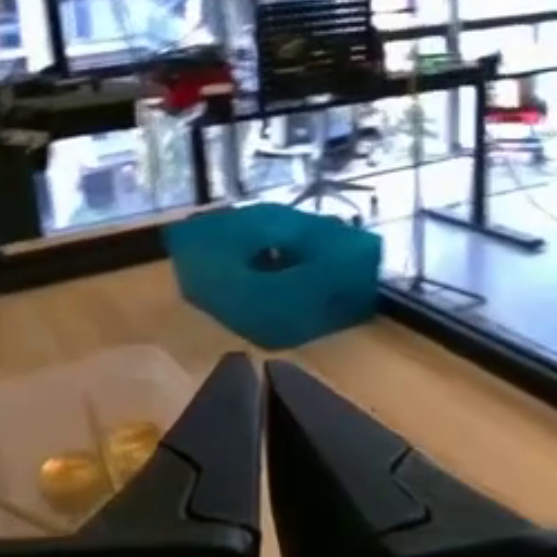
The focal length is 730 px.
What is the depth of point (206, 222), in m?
0.704
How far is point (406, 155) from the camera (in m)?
3.846
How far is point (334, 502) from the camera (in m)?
0.068
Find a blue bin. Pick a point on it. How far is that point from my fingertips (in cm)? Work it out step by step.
Where the fingertips would meet: pixel (277, 382), depth ≈ 10.9 cm
Blue bin: pixel (285, 296), depth ≈ 54.9 cm
Forward = object depth - fingertip depth = 54.9 - 10.9 = 44.0 cm
Right of the fingertips ≈ 4.9 cm
Down from the fingertips ≈ 1.0 cm
Total distance = sqrt(forward^2 + right^2 + down^2) = sqrt(44.0^2 + 4.9^2 + 1.0^2) = 44.3 cm
